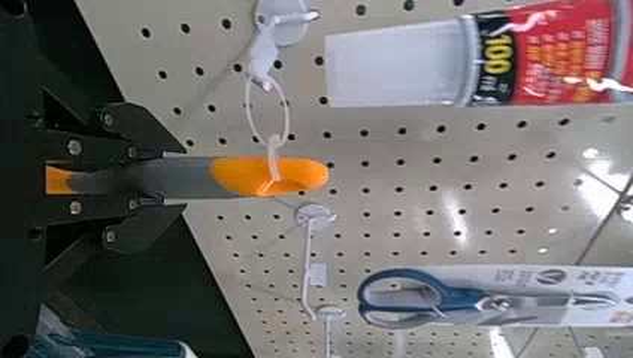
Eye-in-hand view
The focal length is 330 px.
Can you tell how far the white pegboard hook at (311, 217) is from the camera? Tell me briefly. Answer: About 30.4 centimeters from the camera.
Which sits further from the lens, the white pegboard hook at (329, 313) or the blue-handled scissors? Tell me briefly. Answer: The white pegboard hook is farther.
